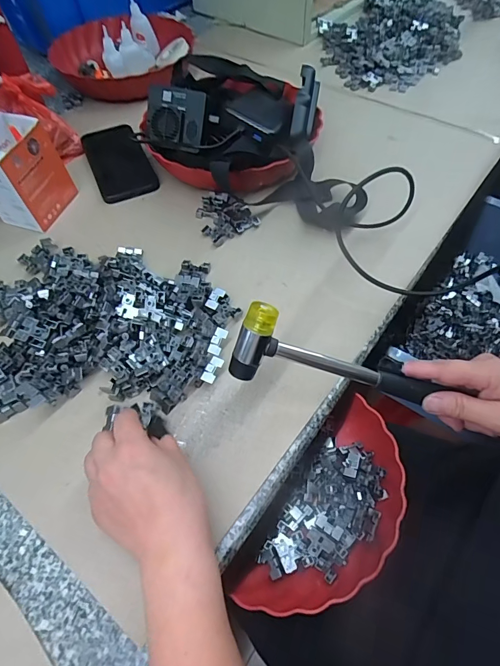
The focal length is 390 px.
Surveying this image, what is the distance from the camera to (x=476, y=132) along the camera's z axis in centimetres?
59.7

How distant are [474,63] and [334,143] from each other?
0.360 metres

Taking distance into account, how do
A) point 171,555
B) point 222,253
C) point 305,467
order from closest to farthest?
point 171,555, point 305,467, point 222,253

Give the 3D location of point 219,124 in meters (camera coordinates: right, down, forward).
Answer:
(-0.041, -0.280, 0.535)

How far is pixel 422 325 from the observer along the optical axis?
0.693 m

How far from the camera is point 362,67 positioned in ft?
2.318

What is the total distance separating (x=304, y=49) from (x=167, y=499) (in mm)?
856

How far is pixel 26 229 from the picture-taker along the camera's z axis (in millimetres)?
513

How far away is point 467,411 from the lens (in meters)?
0.301

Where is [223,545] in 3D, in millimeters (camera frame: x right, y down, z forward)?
(-21, 168, 299)

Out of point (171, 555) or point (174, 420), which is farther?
point (174, 420)

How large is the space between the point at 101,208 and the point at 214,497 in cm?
41.3

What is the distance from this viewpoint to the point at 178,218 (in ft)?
1.707

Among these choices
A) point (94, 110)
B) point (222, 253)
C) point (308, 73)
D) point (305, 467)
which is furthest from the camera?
point (94, 110)

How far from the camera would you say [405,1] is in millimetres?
819

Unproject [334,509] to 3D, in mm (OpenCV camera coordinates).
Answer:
(88, 184, 396)

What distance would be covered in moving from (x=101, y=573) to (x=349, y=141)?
64.0cm

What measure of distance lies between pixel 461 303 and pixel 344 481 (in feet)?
1.500

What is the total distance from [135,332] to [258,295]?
0.138 m

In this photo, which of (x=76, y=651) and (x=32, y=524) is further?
(x=32, y=524)

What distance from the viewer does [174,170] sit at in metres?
0.520

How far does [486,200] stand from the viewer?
74.3cm

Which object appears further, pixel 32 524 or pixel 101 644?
pixel 32 524
